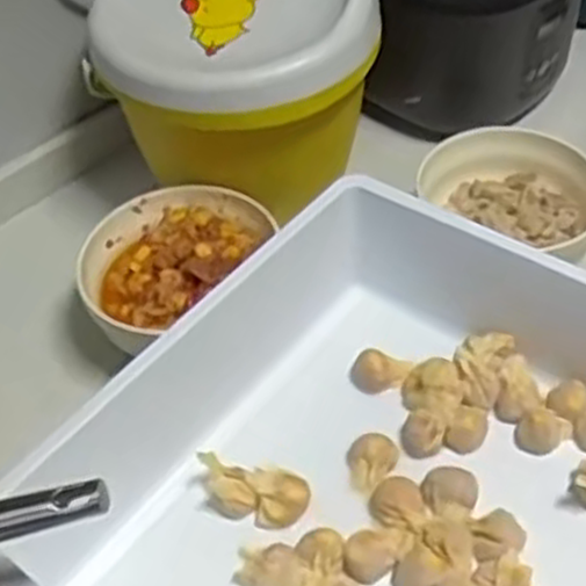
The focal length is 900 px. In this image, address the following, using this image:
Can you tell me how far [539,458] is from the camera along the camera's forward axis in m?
0.639

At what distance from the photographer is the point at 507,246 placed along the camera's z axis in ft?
2.098

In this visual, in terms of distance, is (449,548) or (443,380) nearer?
(449,548)

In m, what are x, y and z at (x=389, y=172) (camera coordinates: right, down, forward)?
(0.103, -0.129, 0.950)

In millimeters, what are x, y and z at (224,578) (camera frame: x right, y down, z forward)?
(-50, 211, 710)

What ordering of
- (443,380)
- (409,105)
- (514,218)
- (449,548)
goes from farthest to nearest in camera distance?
(409,105) → (514,218) → (443,380) → (449,548)

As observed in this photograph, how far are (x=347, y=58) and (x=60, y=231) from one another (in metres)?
0.308

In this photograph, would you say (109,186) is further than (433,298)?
Yes

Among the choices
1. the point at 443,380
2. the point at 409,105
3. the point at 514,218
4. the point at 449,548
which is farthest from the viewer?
the point at 409,105

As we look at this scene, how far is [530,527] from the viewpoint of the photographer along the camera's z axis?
603 millimetres

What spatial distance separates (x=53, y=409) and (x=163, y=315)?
0.385 ft

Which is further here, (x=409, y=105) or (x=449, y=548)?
(x=409, y=105)

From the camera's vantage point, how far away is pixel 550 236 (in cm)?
75.0

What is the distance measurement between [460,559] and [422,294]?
21.7cm

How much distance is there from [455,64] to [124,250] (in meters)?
0.354

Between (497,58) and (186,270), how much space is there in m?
0.359

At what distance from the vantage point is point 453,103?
879mm

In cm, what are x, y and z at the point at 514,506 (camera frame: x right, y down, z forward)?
(14.8, 14.1, 61.2)

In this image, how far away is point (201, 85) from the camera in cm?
66.6

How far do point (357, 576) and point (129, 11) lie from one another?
17.76 inches

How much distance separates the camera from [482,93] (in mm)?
865

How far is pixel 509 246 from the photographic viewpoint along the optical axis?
0.638 meters

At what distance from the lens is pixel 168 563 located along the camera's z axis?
2.305ft
